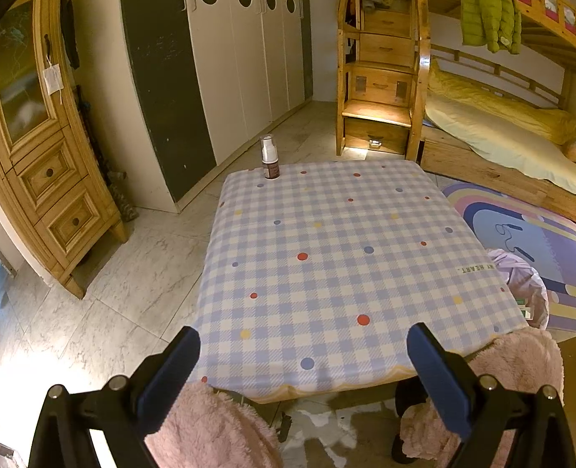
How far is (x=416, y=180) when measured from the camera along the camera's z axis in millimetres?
510

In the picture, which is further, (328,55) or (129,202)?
(328,55)

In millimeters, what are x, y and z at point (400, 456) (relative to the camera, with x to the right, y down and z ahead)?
(259, 514, 386)

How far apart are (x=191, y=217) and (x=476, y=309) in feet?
3.95

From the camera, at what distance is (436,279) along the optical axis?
31.3 centimetres

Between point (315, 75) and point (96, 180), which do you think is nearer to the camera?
point (96, 180)

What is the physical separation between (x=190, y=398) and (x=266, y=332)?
12.0 centimetres

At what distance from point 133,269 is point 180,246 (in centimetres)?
24.6

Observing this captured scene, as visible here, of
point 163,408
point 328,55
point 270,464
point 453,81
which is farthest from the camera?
point 328,55

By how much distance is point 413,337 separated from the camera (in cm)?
9.6

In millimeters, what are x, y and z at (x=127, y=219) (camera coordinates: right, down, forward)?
(-895, -102, 1239)

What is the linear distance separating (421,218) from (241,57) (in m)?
1.52

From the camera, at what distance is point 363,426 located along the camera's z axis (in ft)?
1.63

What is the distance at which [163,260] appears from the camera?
3.303 ft

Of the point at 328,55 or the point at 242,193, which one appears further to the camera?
the point at 328,55

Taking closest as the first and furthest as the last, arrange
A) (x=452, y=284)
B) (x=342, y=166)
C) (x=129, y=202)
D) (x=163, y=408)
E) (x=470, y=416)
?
1. (x=470, y=416)
2. (x=163, y=408)
3. (x=452, y=284)
4. (x=342, y=166)
5. (x=129, y=202)

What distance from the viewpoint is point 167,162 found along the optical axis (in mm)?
1076

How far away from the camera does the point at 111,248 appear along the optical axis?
110.6 centimetres

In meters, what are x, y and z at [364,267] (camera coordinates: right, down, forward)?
(0.106, 0.045, 0.343)

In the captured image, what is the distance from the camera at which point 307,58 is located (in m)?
2.22

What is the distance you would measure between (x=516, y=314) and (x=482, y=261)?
10.7 cm

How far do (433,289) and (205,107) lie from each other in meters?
1.33

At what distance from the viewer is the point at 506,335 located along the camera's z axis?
21.2 cm
